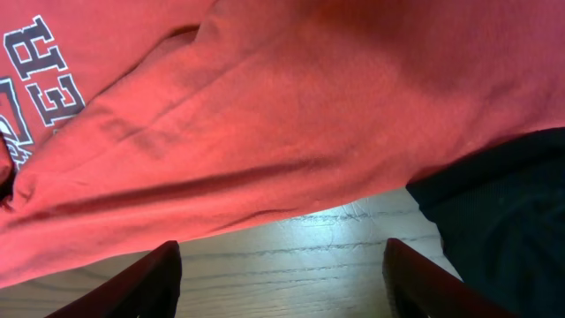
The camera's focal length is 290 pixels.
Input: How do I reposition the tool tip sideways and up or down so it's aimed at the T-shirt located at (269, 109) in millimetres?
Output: left 7 and up 24
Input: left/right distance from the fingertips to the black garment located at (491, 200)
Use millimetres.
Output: right 115
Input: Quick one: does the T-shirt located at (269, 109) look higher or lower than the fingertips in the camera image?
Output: higher
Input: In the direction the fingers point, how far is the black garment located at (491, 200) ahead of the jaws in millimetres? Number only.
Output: 61
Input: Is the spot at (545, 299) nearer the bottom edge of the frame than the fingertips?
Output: yes
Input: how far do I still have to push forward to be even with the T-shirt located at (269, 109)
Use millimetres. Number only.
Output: 105
